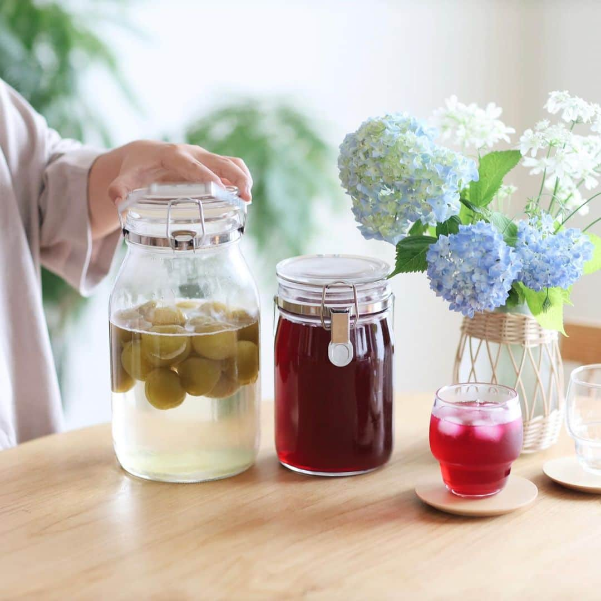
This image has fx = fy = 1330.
What depth would a depth sensor at the camera report for the glass lid with gasket located at (183,216), in cm?
111.9
How far away does the wooden coaster located at (478,506) sit from the point where this was shot, in cm?
107.3
the depth at the large glass jar located at (184,338), in cm?
110.4
At what distance from the camera does the woven rattan vase appear, in cm?
119.9
